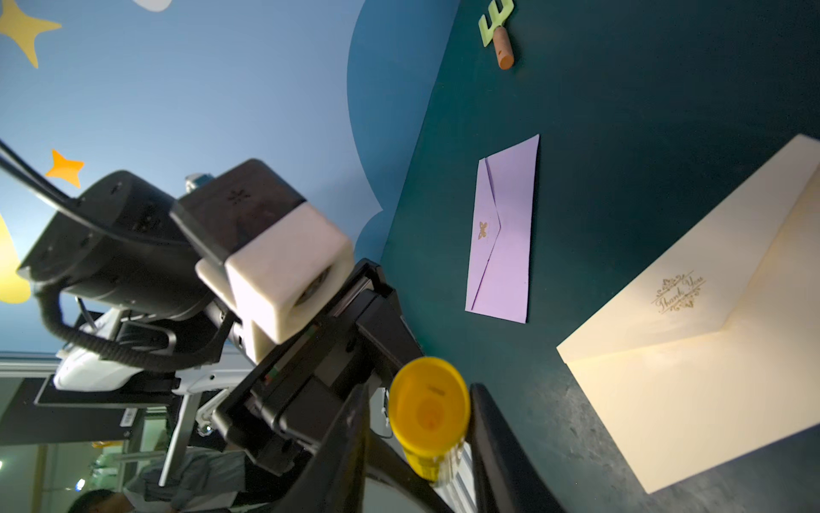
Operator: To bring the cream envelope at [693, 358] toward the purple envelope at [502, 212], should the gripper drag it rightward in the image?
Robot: no
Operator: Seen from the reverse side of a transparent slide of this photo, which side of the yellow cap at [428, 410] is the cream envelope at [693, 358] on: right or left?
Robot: left
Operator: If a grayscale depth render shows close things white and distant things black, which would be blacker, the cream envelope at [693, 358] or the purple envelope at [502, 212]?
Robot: the purple envelope
